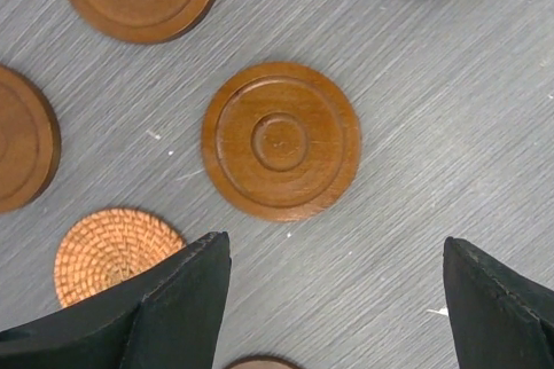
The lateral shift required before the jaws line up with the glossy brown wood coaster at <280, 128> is 40 millimeters to the left.
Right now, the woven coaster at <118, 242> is 264 millimeters from the gripper tips.
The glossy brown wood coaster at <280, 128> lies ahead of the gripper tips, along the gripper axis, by 165 millimeters.
